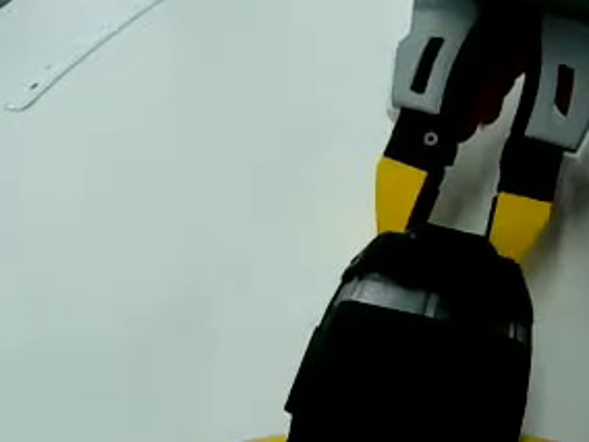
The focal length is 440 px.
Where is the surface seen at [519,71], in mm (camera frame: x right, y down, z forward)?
(101, -72, 176)

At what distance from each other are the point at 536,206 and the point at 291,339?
108mm

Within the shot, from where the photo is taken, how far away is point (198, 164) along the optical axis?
0.810 ft

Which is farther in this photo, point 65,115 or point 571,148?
point 65,115

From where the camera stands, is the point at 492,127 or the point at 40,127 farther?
the point at 40,127

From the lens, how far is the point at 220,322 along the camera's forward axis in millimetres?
179

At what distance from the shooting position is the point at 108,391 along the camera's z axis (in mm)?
166

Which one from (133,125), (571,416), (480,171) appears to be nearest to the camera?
(571,416)

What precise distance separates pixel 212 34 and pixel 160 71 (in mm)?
63

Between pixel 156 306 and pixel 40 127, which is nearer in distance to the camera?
pixel 156 306

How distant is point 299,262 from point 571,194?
141mm

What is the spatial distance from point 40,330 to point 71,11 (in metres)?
0.528

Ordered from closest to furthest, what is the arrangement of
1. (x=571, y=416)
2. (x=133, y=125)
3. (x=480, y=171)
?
(x=571, y=416) < (x=480, y=171) < (x=133, y=125)

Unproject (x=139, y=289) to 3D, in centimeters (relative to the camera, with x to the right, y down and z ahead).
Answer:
(-7.4, 3.1, 19.7)

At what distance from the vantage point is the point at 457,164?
219mm

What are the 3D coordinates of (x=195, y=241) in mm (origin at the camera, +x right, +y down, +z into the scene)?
(-48, 10, 209)

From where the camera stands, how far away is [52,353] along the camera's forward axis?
7.18 inches

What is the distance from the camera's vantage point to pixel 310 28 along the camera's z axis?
343 mm

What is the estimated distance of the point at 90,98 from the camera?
329mm

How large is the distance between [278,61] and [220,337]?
213mm

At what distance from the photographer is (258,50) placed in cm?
32.7

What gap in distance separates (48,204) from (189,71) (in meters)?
0.146

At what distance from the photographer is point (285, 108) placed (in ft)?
0.881
